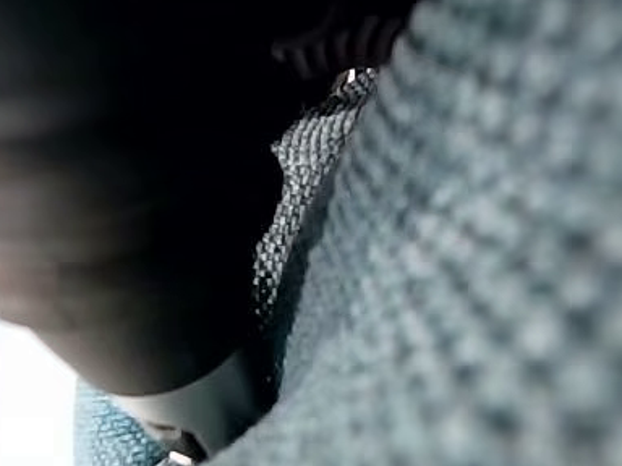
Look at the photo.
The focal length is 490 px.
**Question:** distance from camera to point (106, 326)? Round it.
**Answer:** Approx. 7 cm.

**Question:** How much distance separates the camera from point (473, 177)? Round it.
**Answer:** Approx. 4 cm.

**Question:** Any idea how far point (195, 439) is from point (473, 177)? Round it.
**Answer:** Approx. 6 cm.

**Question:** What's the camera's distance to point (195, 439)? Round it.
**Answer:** Approx. 8 cm.

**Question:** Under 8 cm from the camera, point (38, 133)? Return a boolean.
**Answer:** True

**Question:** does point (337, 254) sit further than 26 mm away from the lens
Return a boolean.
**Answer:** True

